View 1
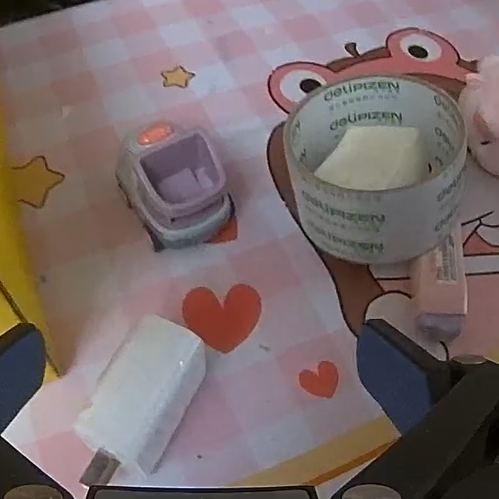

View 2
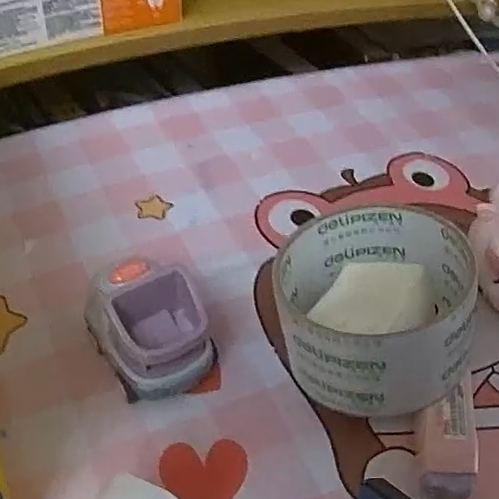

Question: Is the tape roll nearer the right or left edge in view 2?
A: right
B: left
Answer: A

